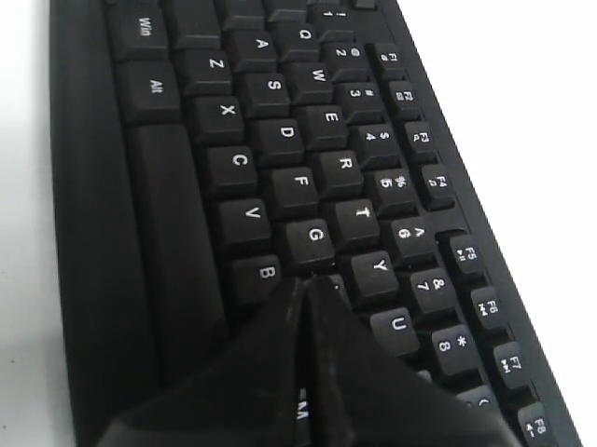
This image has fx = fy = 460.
Prompt: How far is point [332, 276] from me, looking through this camera in centimetres? No need to be exact. Number only.
Response: 14

Prompt: How far from the camera would you say point [62, 263] is in centimetres? No need to be exact. Number only.
Response: 13

Prompt: Given 4 centimeters, is point [265, 332] nearer the camera than that?
Response: No.

Prompt: If I'm looking through this camera, how far away is point [305, 185] in centimetres? No need to be exact. Number only.
Response: 15

Prompt: What depth does the camera see point [525, 344] at in centimetres? No need to be exact. Number only.
Response: 16

Prompt: Length of the straight line joining point [492, 304] and point [332, 276] in centimetres? No need to be exact. Number only.
Response: 6

